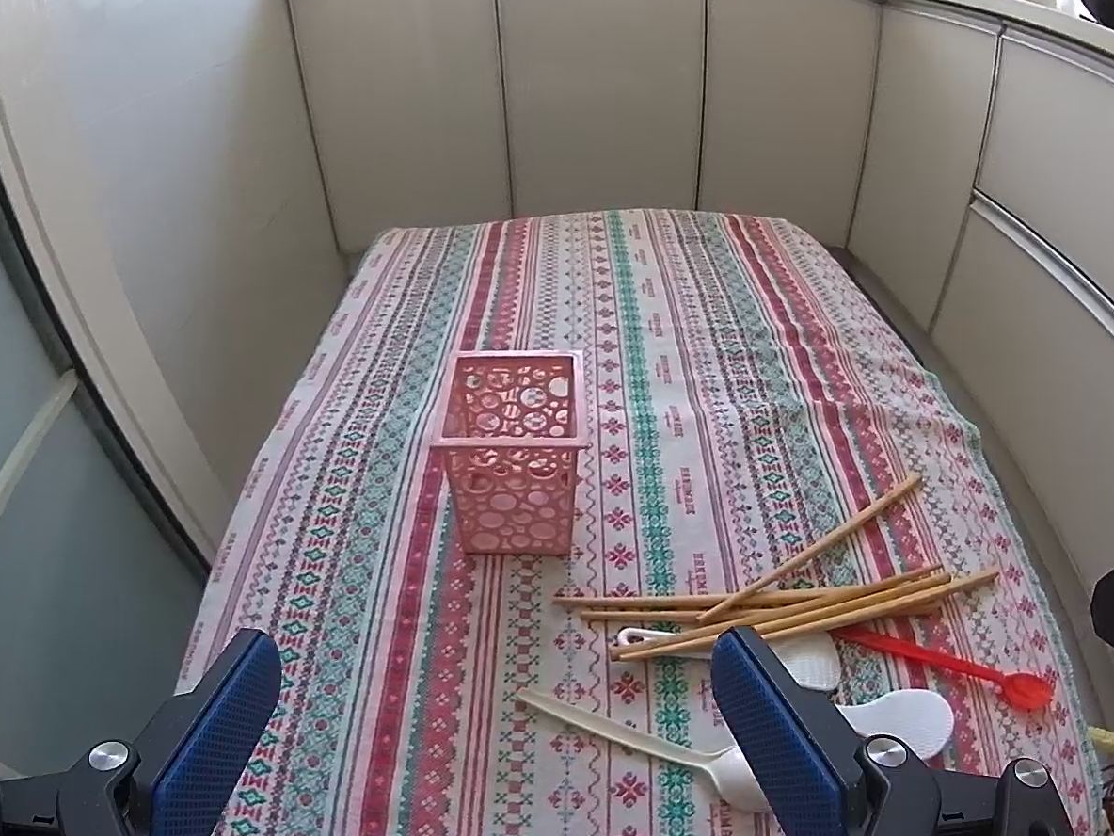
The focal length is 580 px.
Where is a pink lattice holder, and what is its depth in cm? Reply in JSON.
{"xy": [518, 472], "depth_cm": 29.9}
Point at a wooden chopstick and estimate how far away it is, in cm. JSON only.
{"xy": [722, 608], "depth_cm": 30.9}
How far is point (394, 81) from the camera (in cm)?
94.4
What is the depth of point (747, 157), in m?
1.022
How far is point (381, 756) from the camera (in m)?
0.274
